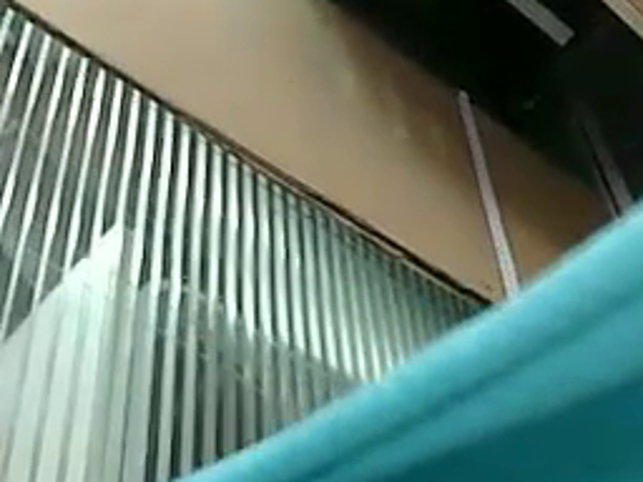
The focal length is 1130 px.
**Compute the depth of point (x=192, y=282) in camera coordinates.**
116.9 cm

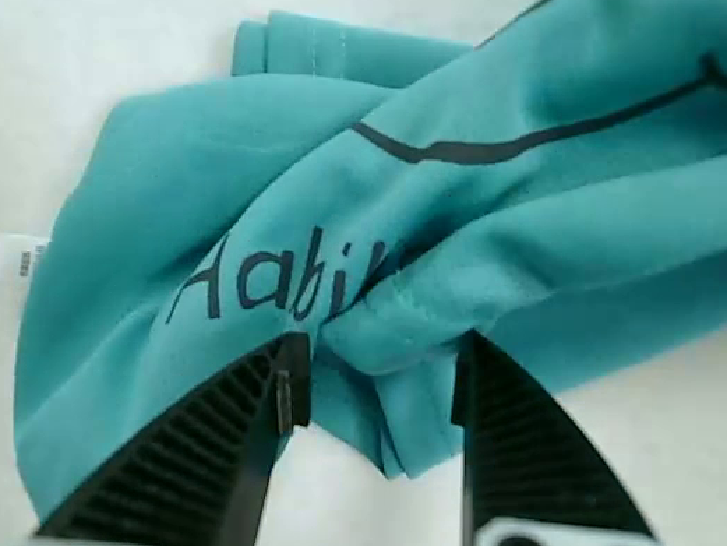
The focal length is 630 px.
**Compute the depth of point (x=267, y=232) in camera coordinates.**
12.5 cm

